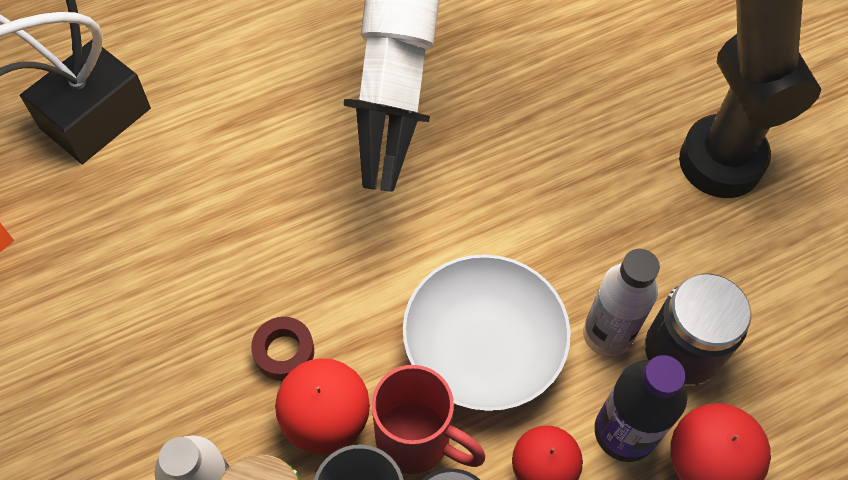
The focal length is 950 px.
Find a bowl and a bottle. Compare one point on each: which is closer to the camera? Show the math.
Bowl: at (488, 330), depth ≈ 90.2 cm
Bottle: at (190, 460), depth ≈ 72.1 cm
Depths: 72.1 < 90.2
Answer: bottle
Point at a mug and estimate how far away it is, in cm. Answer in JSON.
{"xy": [418, 416], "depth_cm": 86.2}
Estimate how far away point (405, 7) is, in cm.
79.9
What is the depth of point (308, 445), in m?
0.803
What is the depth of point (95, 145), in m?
0.982
